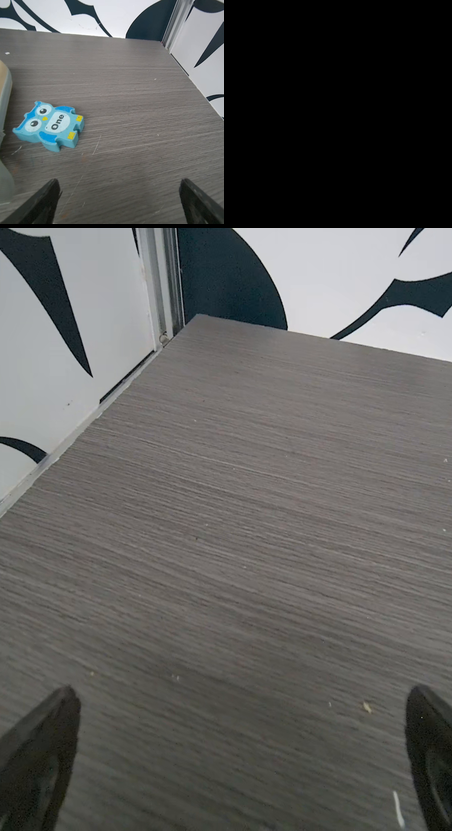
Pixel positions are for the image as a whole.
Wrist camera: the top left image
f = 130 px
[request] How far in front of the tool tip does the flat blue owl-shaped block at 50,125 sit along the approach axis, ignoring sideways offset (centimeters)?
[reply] Roughly 6.8 centimeters ahead of the tips.
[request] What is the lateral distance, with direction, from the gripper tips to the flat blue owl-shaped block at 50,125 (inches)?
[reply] From here, 3.3 inches left.
